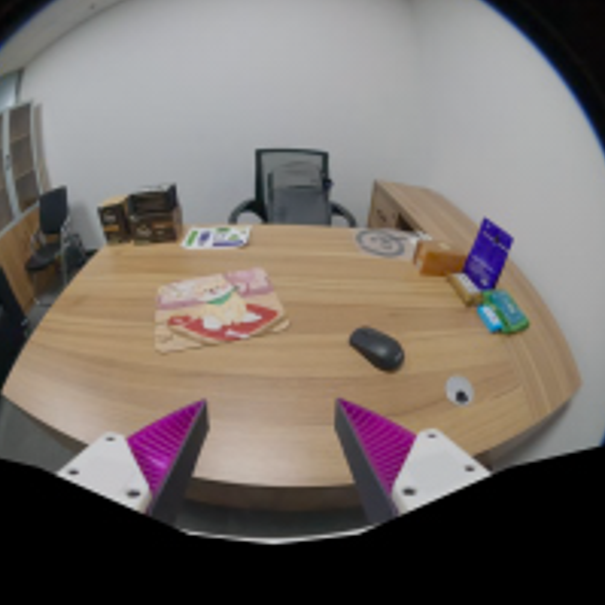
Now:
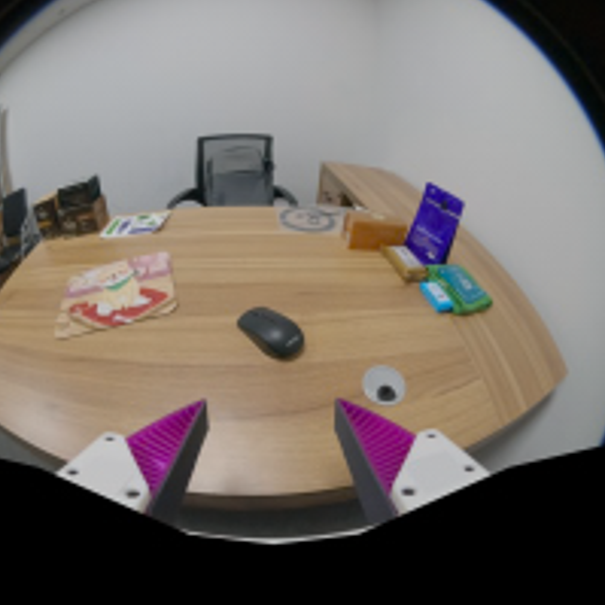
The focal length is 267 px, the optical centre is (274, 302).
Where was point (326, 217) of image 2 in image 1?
[396, 242]
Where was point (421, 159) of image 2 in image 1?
[465, 182]
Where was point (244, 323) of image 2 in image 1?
[356, 341]
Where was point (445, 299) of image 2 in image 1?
[496, 321]
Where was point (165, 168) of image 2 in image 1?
[217, 177]
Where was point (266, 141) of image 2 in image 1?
[323, 157]
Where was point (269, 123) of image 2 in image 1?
[316, 136]
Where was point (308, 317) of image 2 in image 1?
[401, 336]
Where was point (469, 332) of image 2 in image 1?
[513, 349]
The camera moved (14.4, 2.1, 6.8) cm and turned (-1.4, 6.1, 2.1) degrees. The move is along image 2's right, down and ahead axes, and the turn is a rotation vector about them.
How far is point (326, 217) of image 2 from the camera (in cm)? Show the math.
Same point in image 1: (396, 242)
Lens distortion: too large to triangulate
Depth ≈ 74.2 cm
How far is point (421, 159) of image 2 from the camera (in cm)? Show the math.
Same point in image 1: (465, 182)
Lens distortion: too large to triangulate
Depth ≈ 108.6 cm
